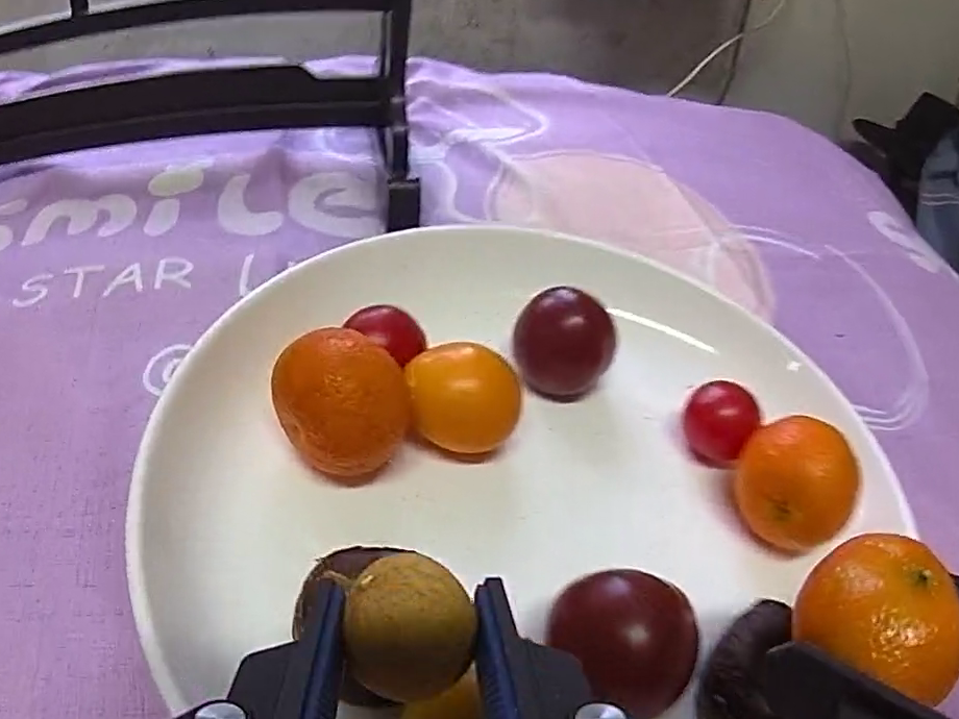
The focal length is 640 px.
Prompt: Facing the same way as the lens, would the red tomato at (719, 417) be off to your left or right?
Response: Right.

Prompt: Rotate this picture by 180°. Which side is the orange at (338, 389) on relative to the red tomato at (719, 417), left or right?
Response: Right.

